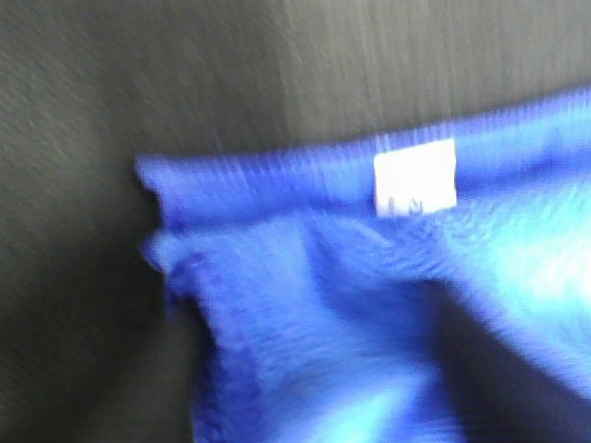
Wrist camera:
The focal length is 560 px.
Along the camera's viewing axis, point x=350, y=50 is 14.7 centimetres out.
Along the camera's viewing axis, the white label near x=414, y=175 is 14.8 centimetres out.
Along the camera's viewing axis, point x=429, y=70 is 15.4 centimetres out.
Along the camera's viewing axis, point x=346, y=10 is 14.5 centimetres out.
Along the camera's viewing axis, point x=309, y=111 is 14.6 centimetres out.
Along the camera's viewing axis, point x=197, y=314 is 11.5 centimetres out.
